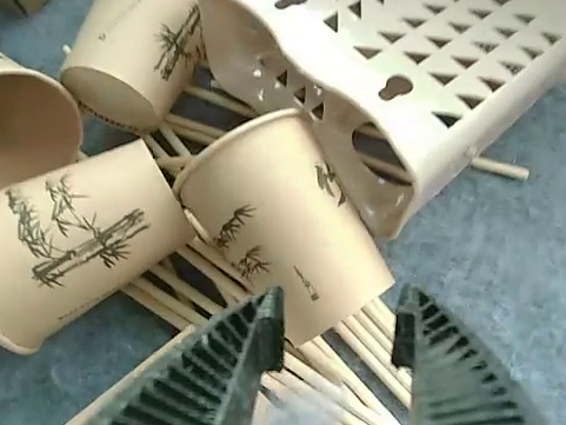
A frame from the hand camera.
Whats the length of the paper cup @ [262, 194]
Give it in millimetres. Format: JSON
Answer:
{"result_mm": 86}
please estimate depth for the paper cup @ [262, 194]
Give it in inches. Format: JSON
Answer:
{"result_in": 8.4}
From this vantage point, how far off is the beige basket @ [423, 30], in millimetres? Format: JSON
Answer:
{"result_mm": 247}
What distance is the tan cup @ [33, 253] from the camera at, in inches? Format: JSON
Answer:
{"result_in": 8.0}
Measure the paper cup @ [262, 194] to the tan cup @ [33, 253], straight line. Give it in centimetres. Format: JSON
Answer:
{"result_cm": 9.0}
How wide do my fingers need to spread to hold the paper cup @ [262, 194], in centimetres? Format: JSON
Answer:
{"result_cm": 5.6}
